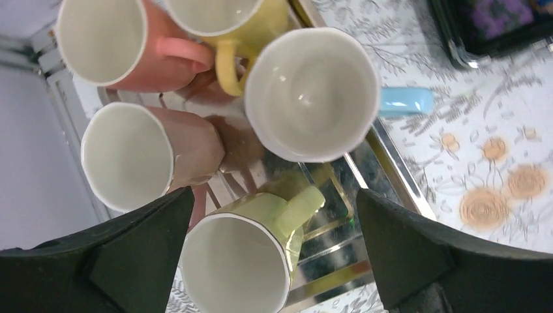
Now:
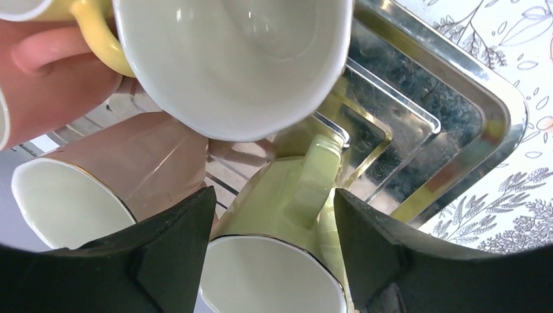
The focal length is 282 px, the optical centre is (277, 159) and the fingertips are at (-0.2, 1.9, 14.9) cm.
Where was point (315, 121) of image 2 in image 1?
[305, 181]
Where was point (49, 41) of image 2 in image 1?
[188, 47]
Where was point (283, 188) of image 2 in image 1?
[275, 208]
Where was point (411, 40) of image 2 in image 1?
[388, 159]
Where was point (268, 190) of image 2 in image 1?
[264, 203]
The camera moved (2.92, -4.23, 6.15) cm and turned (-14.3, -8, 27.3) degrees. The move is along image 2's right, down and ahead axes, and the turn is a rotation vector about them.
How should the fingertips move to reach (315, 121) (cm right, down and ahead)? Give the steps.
Match in image 1: (305, 181)
Lens distortion: small
With the camera's turn undone = (305, 181) rotated by (14.3, 8, -27.3) degrees = (336, 87)
Shift in y = 87 - 121 = -34 px
Pixels from centre = 87 - 159 = -72 px
Depth = (focal length * move down - pixels from centre * move ahead) / shift = (282 * (-4.23) - (-72) * 6.15) / (-34) = (-1192.86 - (-442.8)) / (-34) = -750.06 / (-34) = 22.1 cm
Right of the camera = (x - centre x) * depth / focal length = (315 - 277) * 22.1 / 282 = 3.0 cm
Down from the camera = (y - centre y) * depth / focal length = (121 - 159) * 22.1 / 282 = -3.0 cm
Offset = (right, down, depth) - fingertips = (3.0, -3.0, 22.1) - (-0.2, 1.9, 14.9) = (3.2, -4.9, 7.2) cm
Between the fingers? no
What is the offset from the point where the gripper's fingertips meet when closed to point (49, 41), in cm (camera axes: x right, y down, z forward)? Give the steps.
Match in image 1: (188, 47)
Lens distortion: small
With the camera's turn undone = (188, 47) rotated by (14.3, 8, -27.3) degrees = (160, 17)
Shift in x = 160 - 49 = 111 px
Pixels from centre = 160 - 277 = -117 px
Depth = (focal length * move right - pixels from centre * move ahead) / shift = (282 * 2.92 - (-117) * 6.15) / 111 = (823.44 - (-719.55)) / 111 = 1542.99 / 111 = 13.9 cm
Right of the camera ~ -11.5 cm
Down from the camera ~ -5.9 cm
Offset = (right, down, depth) - fingertips = (-11.5, -5.9, 13.9) - (-0.2, 1.9, 14.9) = (-11.3, -7.8, -1.0) cm
Between the fingers? no
